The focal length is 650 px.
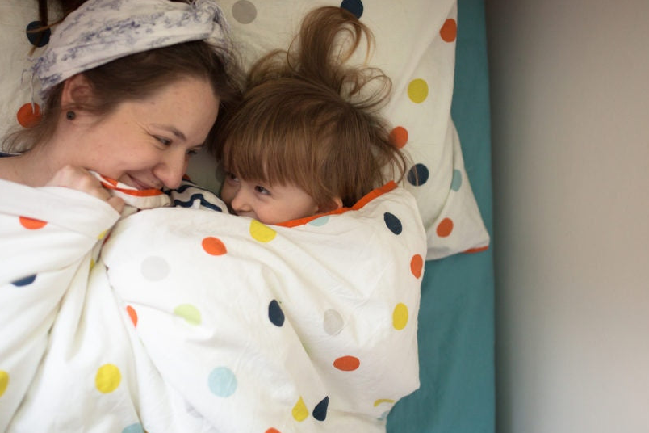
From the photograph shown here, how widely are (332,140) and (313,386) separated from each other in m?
0.38

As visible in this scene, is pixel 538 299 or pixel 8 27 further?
pixel 538 299

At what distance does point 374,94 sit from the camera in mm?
1122

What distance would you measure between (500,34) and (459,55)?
0.19 m

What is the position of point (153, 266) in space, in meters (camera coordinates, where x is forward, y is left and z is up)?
(0.81, 0.22, -0.06)

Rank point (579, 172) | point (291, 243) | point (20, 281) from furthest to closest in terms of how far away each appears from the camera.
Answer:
1. point (579, 172)
2. point (291, 243)
3. point (20, 281)

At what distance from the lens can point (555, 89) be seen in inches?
50.0

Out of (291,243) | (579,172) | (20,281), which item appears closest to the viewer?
(20,281)

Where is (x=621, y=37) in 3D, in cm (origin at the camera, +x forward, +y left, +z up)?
(113, -50, 30)

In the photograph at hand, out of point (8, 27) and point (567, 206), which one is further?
point (567, 206)

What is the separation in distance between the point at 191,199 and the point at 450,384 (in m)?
0.62

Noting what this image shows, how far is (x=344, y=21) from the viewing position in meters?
1.09

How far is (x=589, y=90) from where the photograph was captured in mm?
1197

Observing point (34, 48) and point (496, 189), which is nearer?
point (34, 48)

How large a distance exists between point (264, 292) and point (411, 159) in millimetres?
433

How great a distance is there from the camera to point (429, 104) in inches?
45.6

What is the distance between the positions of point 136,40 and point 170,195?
26 centimetres

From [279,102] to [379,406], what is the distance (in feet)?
1.65

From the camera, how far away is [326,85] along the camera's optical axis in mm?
1091

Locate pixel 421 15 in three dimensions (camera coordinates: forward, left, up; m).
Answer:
(1.14, -0.17, 0.35)

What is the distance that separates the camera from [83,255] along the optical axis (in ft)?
2.67

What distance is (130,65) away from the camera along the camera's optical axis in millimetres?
882

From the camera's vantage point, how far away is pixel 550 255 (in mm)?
1300
